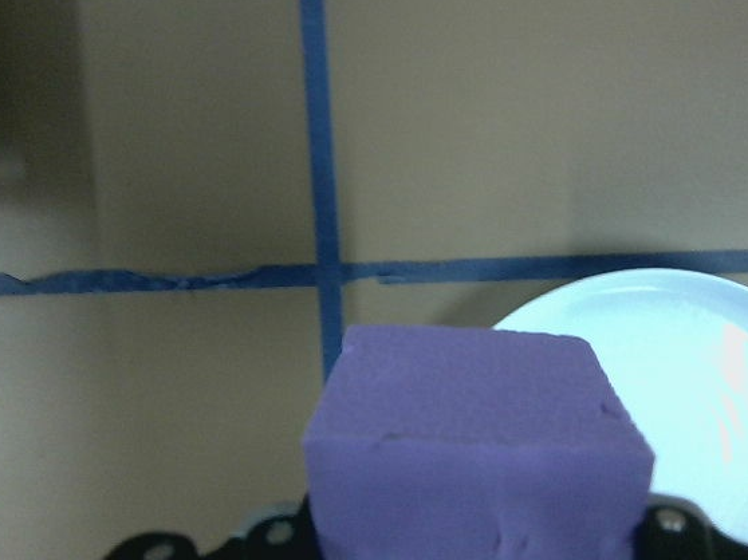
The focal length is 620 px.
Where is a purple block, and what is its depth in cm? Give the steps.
Location: (477, 432)
Endpoints: (303, 442), (645, 442)
Size in the image = 645 − 303 = 342 px
True size ≈ 6.1 cm
Depth = focal length × true size / size in the image = 620 × 6.1 / 342 = 11.1 cm
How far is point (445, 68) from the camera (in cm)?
25.5
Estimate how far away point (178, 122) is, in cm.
25.9
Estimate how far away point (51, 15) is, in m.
0.253
